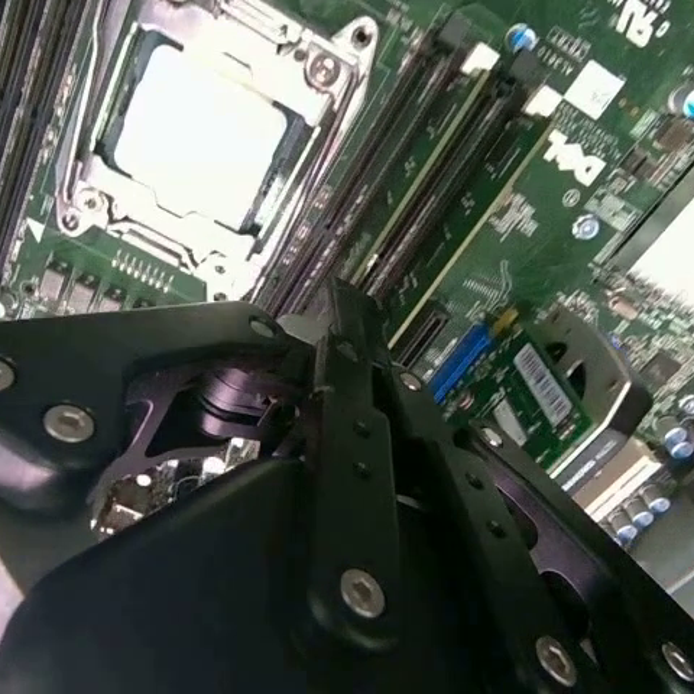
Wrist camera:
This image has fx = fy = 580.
Q: Jaw opening for the silver processor chip (inches)?
A: About 1.7 inches.
Q: Where along the depth axis is the silver processor chip, counting from the camera (inches)?
A: About 6.7 inches from the camera.
